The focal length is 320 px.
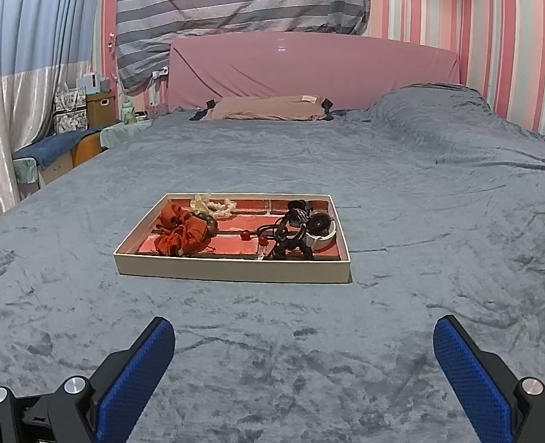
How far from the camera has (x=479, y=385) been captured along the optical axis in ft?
0.202

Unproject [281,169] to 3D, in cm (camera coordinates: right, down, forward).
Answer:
(2.3, -14.1, 85.9)

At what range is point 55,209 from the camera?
2.109 feet

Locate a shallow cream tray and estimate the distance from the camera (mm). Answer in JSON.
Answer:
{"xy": [232, 273], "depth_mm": 408}

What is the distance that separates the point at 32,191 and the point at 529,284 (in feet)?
7.194

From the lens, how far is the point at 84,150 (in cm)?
184.5

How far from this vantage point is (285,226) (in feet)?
1.768

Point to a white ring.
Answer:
(324, 243)

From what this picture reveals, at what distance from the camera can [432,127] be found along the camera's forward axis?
3.459ft

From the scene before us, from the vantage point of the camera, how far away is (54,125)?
180.0cm

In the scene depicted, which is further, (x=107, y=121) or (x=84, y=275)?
(x=107, y=121)

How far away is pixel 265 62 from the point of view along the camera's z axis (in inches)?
74.11

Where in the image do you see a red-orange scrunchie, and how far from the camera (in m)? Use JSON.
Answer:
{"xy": [182, 237], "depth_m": 0.471}

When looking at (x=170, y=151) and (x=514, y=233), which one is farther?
(x=170, y=151)

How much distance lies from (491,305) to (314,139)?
984mm

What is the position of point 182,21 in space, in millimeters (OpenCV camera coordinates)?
(-655, -1378, 1812)

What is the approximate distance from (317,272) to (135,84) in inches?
89.52

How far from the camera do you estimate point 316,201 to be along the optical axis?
61.0cm

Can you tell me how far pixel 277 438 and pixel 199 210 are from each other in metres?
0.431
